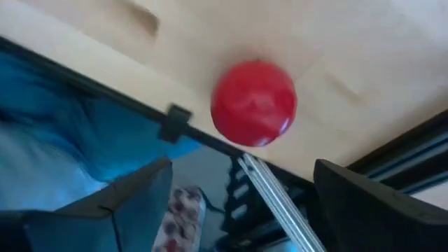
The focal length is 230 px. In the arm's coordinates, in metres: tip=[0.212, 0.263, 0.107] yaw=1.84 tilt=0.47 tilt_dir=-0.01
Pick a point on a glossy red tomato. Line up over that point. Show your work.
Glossy red tomato: pixel (254, 99)
Spot straight below the gripper: (255, 79)
Offset right in the image: about 0.001 m
Offset up in the image: about -0.009 m
Image right, in the arm's axes = (cos(yaw), sin(yaw)) = (cos(1.84), sin(1.84)) = (-0.266, 0.964)
Image up, in the arm's axes = (-sin(yaw), cos(yaw)) = (-0.964, -0.266)
Move = offset right * image right + offset up * image up = 0.001 * (-0.266, 0.964) + (-0.009) * (-0.964, -0.266) = (0.008, 0.003) m
New position = tip + move = (0.212, 0.263) + (0.008, 0.003) = (0.220, 0.266) m
Length of the move = sqrt(0.008^2 + 0.003^2) = 0.009 m
Lined up before the move (within 0.02 m)? 0.009 < 0.02, so yes
